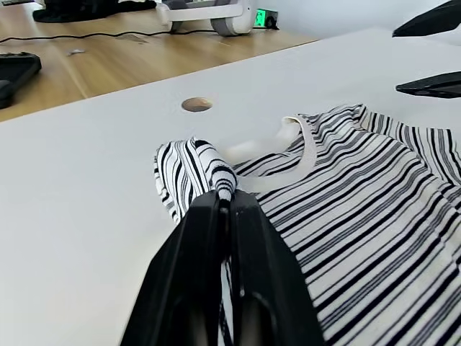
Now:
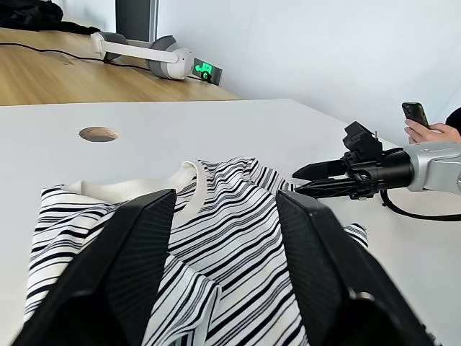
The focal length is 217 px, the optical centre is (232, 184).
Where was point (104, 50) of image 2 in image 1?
[170, 20]
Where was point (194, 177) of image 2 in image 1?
[300, 132]
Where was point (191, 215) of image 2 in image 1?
[309, 169]
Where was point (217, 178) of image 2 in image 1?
[324, 130]
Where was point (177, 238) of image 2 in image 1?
[301, 191]
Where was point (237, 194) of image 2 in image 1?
[350, 144]
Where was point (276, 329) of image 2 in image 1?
[434, 272]
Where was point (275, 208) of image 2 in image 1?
[402, 154]
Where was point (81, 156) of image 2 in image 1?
[192, 126]
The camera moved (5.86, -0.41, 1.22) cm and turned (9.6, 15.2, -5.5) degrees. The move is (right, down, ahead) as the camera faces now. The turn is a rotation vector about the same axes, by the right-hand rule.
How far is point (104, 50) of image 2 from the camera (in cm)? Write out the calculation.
In image 1: (170, 20)
Lens distortion: small
Without the rotation = (170, 20) rotated by (-9.6, -15.2, 5.5) degrees = (127, 51)
Disparity in x = 127 − 104 = 23 px
Pixels from centre = 127 − 232 = -105 px
Depth = (focal length × move right − pixels from centre × move ahead) ÷ disparity = (217 × 5.86 − (-105) × 1.22) ÷ 23 = (1271.62 − (-128.1)) ÷ 23 = 1399.72 ÷ 23 = 60.9 cm
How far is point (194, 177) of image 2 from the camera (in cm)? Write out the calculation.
In image 1: (300, 132)
Lens distortion: small
Without the rotation = (300, 132) rotated by (-9.6, -15.2, 5.5) degrees = (242, 175)
Disparity in x = 242 − 194 = 48 px
Pixels from centre = 242 − 232 = 10 px
Depth = (focal length × move right − pixels from centre × move ahead) ÷ disparity = (217 × 5.86 − 10 × 1.22) ÷ 48 = (1271.62 − 12.2) ÷ 48 = 1259.42 ÷ 48 = 26.2 cm
